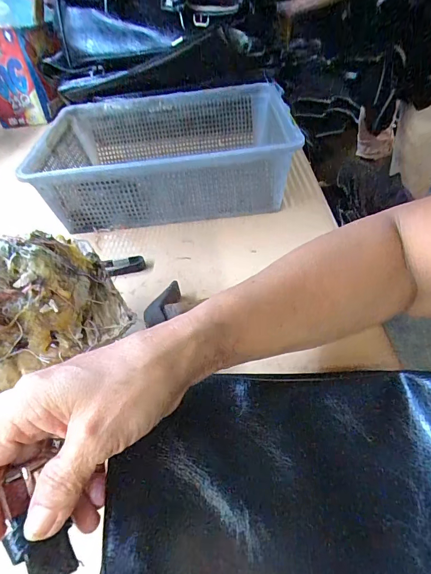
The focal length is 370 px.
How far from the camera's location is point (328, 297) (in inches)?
9.07

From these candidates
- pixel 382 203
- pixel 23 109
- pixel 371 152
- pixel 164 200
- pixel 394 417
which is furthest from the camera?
pixel 371 152

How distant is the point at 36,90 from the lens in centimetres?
73.8

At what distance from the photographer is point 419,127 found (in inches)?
49.04

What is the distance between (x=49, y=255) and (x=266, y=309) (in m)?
0.140

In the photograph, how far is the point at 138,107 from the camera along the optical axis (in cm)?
53.5

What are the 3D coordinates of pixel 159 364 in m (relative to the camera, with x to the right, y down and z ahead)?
(-0.026, 0.037, 0.173)

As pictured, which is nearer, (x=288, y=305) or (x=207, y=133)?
(x=288, y=305)

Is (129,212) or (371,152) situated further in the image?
(371,152)

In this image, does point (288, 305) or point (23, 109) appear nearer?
point (288, 305)

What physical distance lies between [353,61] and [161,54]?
867mm

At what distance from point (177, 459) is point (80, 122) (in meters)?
0.503

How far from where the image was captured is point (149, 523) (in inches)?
7.88

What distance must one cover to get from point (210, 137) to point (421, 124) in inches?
39.66

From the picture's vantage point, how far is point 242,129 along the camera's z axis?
573mm

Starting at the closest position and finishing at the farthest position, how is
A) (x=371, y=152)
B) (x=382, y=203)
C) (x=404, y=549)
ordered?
(x=404, y=549) < (x=382, y=203) < (x=371, y=152)

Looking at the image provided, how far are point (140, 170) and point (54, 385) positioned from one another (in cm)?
27.1

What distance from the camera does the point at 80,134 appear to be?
54.9 cm

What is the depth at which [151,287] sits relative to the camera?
370mm

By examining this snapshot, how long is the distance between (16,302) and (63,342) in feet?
0.116

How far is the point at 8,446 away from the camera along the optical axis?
0.540ft

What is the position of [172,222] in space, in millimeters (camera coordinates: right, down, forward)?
(-52, -78, 446)

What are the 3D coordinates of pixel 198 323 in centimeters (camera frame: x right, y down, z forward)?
(-0.9, 1.9, 19.3)
